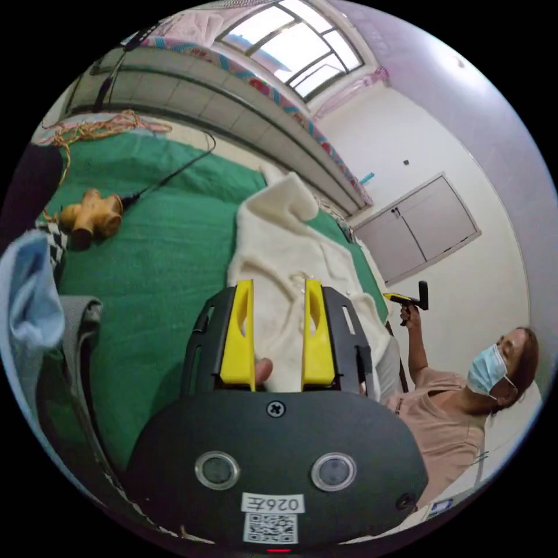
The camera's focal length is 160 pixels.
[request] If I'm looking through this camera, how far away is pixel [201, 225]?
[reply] About 0.241 meters
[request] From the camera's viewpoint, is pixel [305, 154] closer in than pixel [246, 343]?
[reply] No
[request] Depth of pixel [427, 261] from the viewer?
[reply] About 1.756 meters
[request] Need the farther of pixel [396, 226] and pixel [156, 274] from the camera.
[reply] Pixel [396, 226]
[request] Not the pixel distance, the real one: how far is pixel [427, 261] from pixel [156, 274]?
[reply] About 2.763 meters
